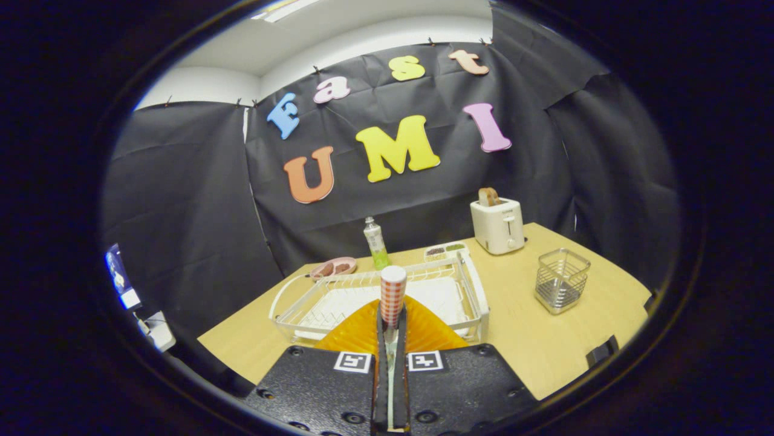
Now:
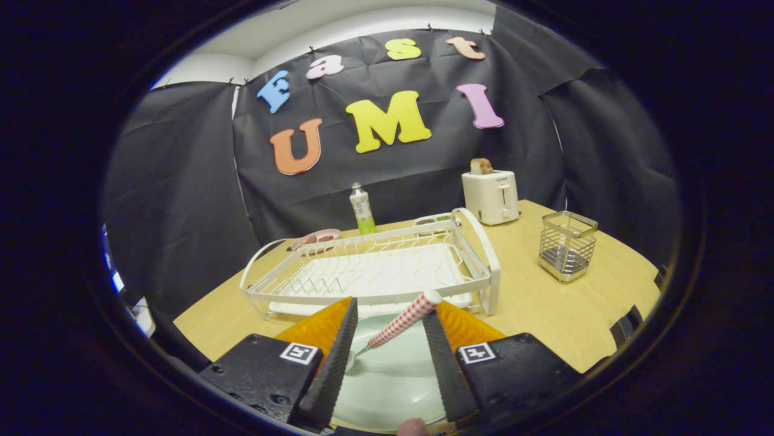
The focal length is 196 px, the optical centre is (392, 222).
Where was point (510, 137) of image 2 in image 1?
[517, 157]
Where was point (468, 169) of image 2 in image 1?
[477, 198]
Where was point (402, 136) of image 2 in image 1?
[412, 164]
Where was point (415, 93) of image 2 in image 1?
[422, 118]
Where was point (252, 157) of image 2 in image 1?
[267, 183]
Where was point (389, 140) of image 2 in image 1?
[400, 169]
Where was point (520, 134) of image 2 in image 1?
[528, 153]
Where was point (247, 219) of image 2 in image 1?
[265, 244]
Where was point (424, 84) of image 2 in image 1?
[431, 106]
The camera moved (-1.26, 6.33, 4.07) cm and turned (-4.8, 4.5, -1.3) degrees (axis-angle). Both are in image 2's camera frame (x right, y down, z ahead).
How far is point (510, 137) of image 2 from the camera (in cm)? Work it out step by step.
Match in image 1: (517, 157)
Lens distortion: too large to triangulate
Depth ≈ 68.6 cm
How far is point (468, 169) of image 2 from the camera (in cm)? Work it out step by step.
Match in image 1: (477, 198)
Lens distortion: too large to triangulate
Depth ≈ 76.0 cm
